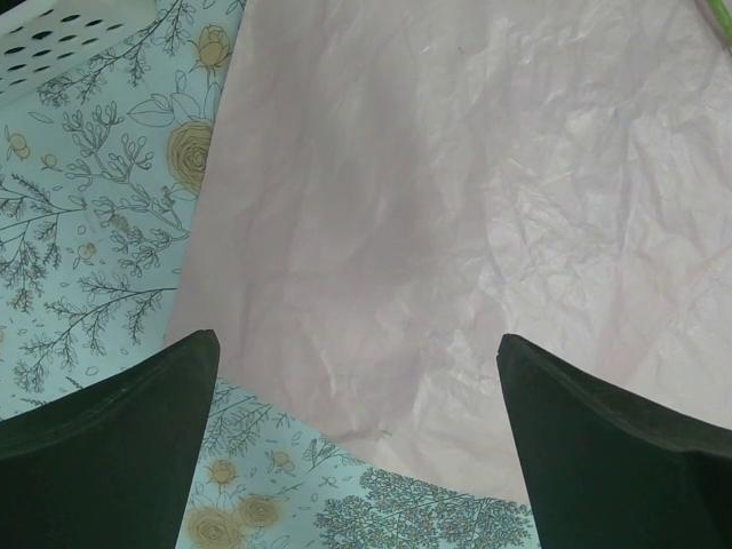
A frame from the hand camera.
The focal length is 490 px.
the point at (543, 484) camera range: 11.2 cm
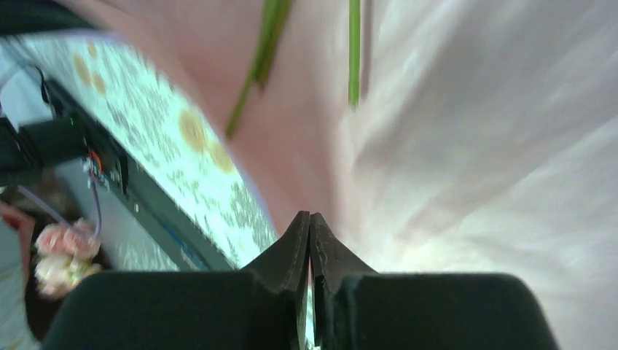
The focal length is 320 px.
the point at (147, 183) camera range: 38.8 cm
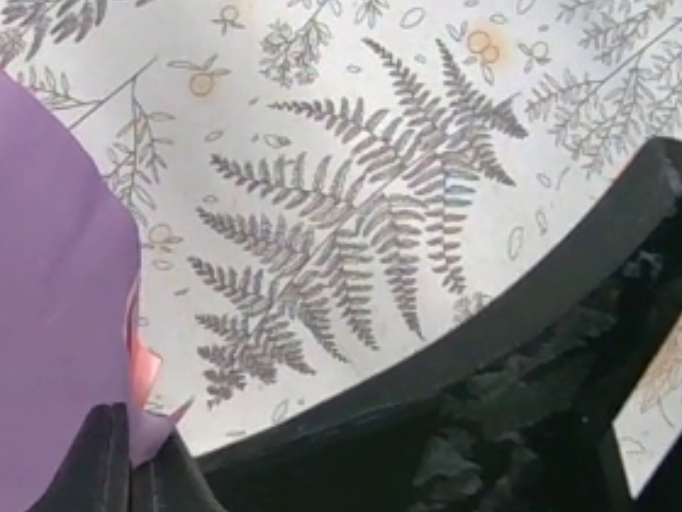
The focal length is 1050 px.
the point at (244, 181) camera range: 38.1 cm
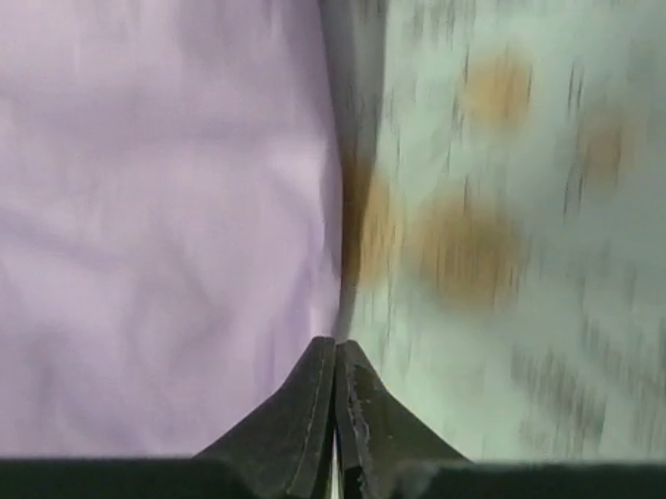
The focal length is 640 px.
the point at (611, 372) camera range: 13.0 cm
